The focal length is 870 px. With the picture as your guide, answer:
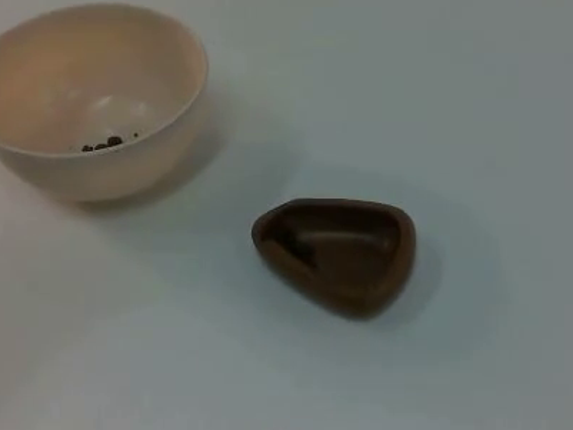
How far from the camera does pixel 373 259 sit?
501 mm

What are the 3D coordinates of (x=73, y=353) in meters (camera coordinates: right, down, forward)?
(-0.115, 0.075, 0.472)

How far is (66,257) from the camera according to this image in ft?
1.709

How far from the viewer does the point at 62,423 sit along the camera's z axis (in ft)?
1.447

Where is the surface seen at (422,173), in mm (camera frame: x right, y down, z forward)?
(87, -26, 555)

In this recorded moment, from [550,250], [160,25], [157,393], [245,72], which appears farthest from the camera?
[245,72]

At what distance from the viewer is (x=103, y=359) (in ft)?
1.535

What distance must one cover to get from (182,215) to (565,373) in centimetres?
24.4

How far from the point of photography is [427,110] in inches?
23.55

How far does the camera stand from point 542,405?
432mm

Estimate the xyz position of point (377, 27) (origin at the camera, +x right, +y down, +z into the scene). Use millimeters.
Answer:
(69, -142, 668)

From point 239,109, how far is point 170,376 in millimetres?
222

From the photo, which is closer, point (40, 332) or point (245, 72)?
point (40, 332)

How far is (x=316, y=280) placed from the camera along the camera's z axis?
47.7 centimetres

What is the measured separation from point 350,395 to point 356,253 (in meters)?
0.095

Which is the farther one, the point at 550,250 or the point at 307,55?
the point at 307,55

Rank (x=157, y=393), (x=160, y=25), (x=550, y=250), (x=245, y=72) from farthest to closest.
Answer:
(x=245, y=72) > (x=160, y=25) > (x=550, y=250) > (x=157, y=393)

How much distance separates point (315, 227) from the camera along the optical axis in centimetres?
51.3

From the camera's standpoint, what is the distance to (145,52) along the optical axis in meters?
0.587

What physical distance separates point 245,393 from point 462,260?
0.493ft

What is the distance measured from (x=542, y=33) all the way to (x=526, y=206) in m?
0.184

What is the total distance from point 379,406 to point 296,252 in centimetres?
11.0

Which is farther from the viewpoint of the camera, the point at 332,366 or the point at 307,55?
the point at 307,55
